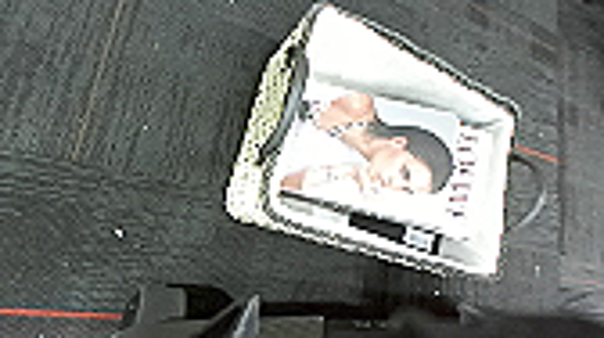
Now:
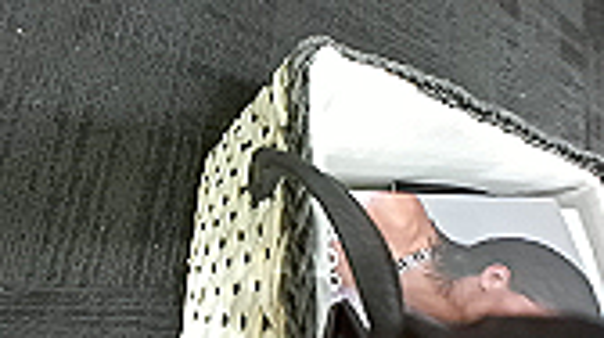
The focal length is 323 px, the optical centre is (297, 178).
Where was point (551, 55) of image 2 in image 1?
[522, 55]
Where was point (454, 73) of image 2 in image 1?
hidden
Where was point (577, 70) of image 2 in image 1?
[549, 67]
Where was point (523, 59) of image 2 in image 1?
[491, 58]
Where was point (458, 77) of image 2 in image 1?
hidden
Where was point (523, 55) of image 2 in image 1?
[491, 55]
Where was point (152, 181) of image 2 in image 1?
[218, 129]
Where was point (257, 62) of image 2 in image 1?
hidden
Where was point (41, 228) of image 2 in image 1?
[163, 148]
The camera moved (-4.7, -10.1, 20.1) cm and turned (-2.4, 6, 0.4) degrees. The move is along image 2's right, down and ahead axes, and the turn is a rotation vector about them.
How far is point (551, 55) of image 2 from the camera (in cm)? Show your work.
Same point in image 1: (522, 55)
Lens distortion: small
Corrected for the turn = (522, 55) rotated by (2.4, -6, -0.4) degrees = (477, 46)
Disparity in x = 477 - 551 = -74 px
Pixels from centre = 477 - 297 = 180 px
Depth = (focal length · move right - pixels from centre · move ahead) / disparity = (323 · (-4.7) - 180 · 20.1) / (-74) = (-1518.1 - 3618) / (-74) = -5136.1 / (-74) = 69.4 cm
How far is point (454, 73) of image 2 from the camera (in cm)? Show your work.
Same point in image 1: hidden, so can't triangulate
Estimated depth ≈ 51.9 cm
